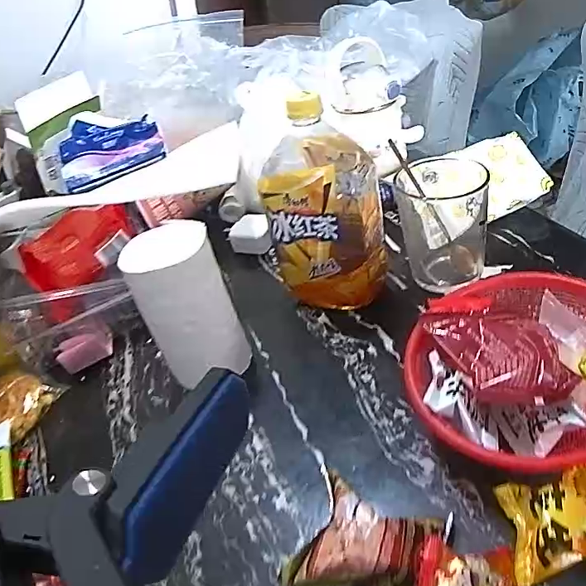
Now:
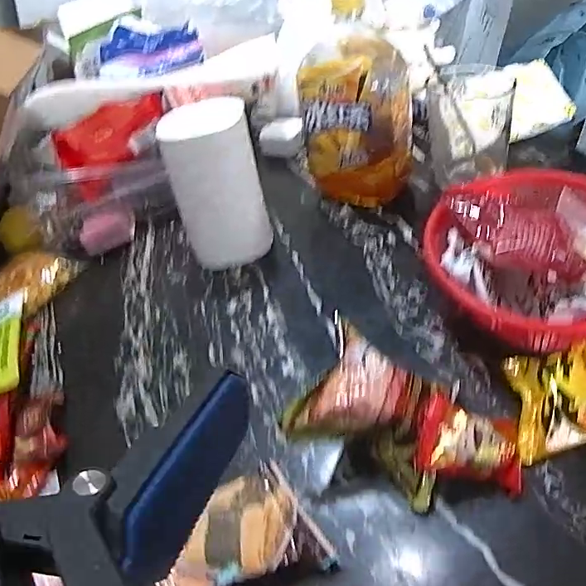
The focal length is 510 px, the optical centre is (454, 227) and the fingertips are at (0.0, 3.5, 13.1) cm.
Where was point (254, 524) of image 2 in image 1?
out of view
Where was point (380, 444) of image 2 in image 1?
[379, 585]
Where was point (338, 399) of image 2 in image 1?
[333, 556]
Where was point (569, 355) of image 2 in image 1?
[560, 484]
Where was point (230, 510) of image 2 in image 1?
out of view
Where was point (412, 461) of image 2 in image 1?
out of view
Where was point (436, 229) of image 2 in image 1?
[416, 350]
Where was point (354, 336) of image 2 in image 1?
[344, 490]
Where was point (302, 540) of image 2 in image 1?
out of view
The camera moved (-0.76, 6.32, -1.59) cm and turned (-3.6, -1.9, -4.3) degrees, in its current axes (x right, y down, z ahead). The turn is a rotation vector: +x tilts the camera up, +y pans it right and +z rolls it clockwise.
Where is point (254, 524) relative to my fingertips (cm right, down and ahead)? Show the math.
Match in image 1: out of view, so can't triangulate
Depth ≈ 21.6 cm
Right of the camera ≈ -10.4 cm
Down from the camera ≈ 15.3 cm
From the fingertips = (right, down, depth) - fingertips = (-10.4, 15.3, 21.6) - (0.0, 3.5, 13.1) = (-10.4, 11.8, 8.5) cm
Would closing now pinch that exact spot? no
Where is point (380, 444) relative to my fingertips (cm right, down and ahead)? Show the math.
Match in image 1: (379, 585)
Lens distortion: too large to triangulate
Depth ≈ 26.3 cm
Right of the camera ≈ -4.2 cm
Down from the camera ≈ 12.0 cm
From the fingertips = (right, down, depth) - fingertips = (-4.2, 12.0, 26.3) - (0.0, 3.5, 13.1) = (-4.2, 8.5, 13.2) cm
Would closing now pinch that exact spot? no
